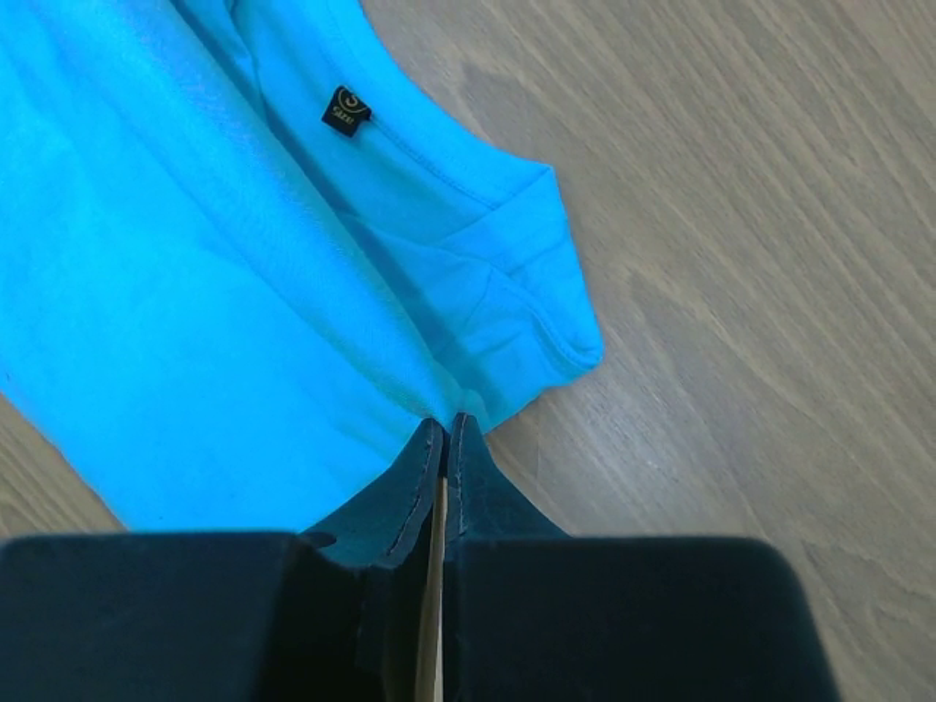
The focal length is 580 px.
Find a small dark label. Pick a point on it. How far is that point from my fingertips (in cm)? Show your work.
Where the fingertips would meet: pixel (450, 430), depth ≈ 14.9 cm
Small dark label: pixel (345, 113), depth ≈ 22.9 cm
Forward = object depth - fingertip depth = 22.9 - 14.9 = 8.0 cm
Right of the fingertips ≈ -4.5 cm
Down from the fingertips ≈ -11.5 cm
Distance = √(forward² + right² + down²) = √(8.0² + (-4.5)² + (-11.5)²) = 14.7 cm
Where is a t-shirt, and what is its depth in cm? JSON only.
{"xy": [249, 288], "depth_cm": 23.0}
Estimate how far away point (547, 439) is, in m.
0.24
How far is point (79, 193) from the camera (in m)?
0.23
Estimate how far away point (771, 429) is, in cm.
23.5
